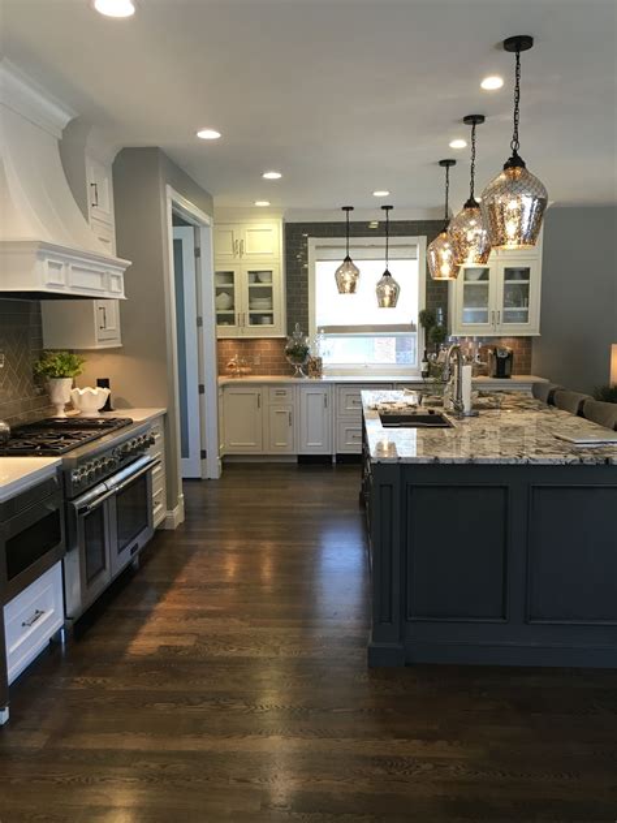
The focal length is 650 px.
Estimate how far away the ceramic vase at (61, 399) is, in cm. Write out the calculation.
Endpoints: (60, 378), (60, 416)
Actual size ≈ 23.9 cm
Size in the image = 416 - 378 = 38 px
Distance from the camera = focal length × actual size / size in the image = 650 × 23.9 / 38 = 408.8 cm
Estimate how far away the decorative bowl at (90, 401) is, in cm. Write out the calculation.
Endpoints: (70, 394), (110, 394)
Actual size ≈ 25.4 cm
Size in the image = 110 - 70 = 40 px
Distance from the camera = focal length × actual size / size in the image = 650 × 25.4 / 40 = 412.8 cm
